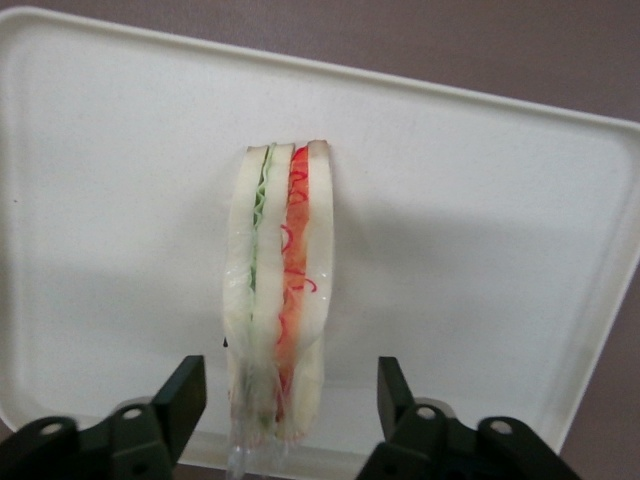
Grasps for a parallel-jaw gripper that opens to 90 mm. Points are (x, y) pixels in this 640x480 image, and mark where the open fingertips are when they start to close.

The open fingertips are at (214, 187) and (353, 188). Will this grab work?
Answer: No

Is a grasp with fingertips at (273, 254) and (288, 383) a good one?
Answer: No

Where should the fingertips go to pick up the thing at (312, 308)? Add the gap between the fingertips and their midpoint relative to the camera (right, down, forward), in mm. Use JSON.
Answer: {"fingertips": [[211, 296], [352, 298]], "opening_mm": 70, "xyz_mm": [-20, 26, 194]}

